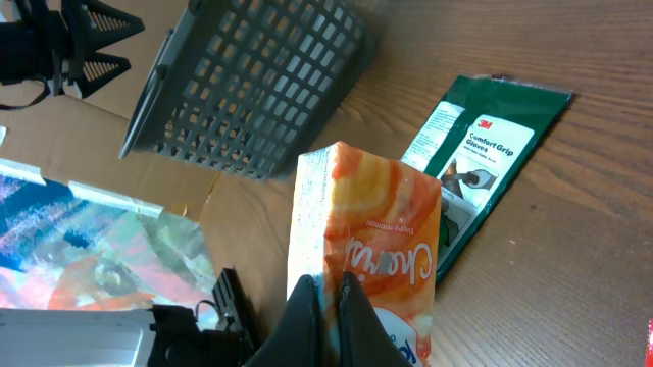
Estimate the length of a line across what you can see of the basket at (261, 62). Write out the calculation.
Real span ~ 29.8 cm
Edges: (153, 66), (343, 97)
Span in pixels = sqrt((343 - 153)**2 + (97 - 66)**2) = 193 px
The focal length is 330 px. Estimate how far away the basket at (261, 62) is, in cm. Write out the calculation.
Distance = focal length * real span / span in pixels = 330 * 29.8 / 193 = 51.0 cm
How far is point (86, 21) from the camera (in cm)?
34.8
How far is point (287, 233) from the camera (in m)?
0.586
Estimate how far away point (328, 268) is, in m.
0.089
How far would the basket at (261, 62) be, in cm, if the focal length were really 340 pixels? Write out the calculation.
Distance = focal length * real span / span in pixels = 340 * 29.8 / 193 = 52.5 cm
